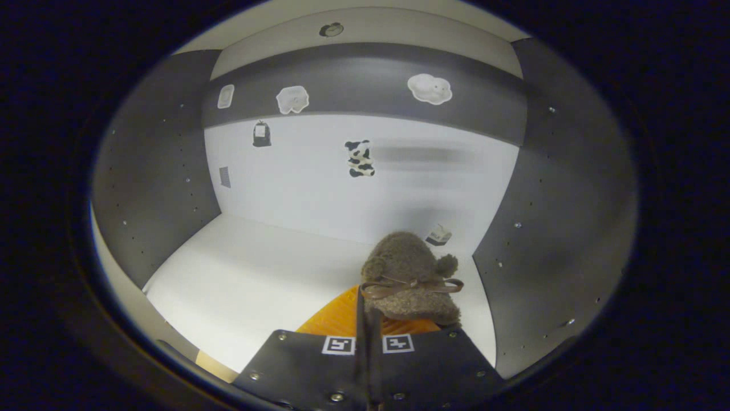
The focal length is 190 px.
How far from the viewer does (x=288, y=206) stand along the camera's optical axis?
270 millimetres

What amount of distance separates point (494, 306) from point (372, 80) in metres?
0.34

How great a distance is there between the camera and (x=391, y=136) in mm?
190

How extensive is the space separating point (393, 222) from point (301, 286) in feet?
0.52

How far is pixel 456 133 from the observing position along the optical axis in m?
0.17

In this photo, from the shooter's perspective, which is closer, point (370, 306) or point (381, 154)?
point (370, 306)

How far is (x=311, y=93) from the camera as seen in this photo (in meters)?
0.17

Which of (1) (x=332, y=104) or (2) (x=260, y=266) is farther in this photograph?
(2) (x=260, y=266)

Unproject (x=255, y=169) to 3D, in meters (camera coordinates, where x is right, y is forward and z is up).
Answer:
(-0.170, 0.238, 0.071)

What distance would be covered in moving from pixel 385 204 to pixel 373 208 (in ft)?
0.06

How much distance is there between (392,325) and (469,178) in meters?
0.20

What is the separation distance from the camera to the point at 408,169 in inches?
8.24

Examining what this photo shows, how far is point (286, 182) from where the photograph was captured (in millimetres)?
246

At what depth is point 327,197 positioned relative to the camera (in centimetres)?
25.0

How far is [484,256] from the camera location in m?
0.22

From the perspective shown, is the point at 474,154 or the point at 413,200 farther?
the point at 413,200

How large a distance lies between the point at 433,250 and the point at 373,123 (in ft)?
0.74

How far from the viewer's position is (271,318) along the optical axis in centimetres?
14.8

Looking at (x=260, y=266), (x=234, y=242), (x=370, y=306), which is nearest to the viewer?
(x=370, y=306)

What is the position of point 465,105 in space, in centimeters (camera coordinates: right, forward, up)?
(11.2, 15.0, 13.4)

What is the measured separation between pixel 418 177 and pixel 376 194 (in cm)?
6.0

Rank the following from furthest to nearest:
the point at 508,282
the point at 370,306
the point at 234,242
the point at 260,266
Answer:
the point at 234,242 → the point at 260,266 → the point at 508,282 → the point at 370,306

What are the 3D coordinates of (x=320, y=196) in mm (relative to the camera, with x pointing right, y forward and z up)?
(-64, 251, 22)
